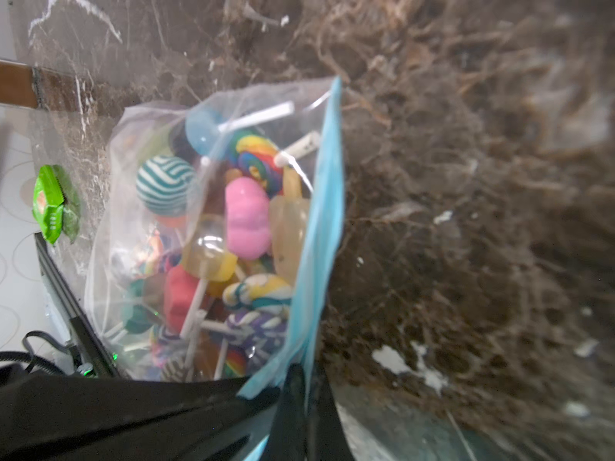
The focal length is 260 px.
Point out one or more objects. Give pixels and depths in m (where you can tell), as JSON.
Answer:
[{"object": "clear ziploc bag", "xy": [147, 239]}, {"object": "green wrapper", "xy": [53, 204], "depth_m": 0.278}]

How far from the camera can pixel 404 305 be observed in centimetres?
7.5

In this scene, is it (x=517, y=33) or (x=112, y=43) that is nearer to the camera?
(x=517, y=33)

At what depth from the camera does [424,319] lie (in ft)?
0.236

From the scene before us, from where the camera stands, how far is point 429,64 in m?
0.061

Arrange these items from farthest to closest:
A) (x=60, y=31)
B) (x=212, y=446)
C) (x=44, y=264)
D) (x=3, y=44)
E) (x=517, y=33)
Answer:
(x=44, y=264) → (x=3, y=44) → (x=60, y=31) → (x=212, y=446) → (x=517, y=33)

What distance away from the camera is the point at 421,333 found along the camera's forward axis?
2.88 inches

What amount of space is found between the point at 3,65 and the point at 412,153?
15.60 inches

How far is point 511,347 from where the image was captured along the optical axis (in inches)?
2.40

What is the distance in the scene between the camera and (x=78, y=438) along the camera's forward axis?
6.6 cm

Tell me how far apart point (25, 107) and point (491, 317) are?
0.424 metres

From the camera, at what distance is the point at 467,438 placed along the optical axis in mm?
70

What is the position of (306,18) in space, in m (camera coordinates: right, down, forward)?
(0.000, -0.060, 0.077)

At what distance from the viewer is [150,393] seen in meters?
0.082

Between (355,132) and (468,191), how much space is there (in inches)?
1.29

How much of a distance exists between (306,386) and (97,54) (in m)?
0.225

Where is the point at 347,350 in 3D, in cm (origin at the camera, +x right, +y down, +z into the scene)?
(1.4, 3.9, 8.9)
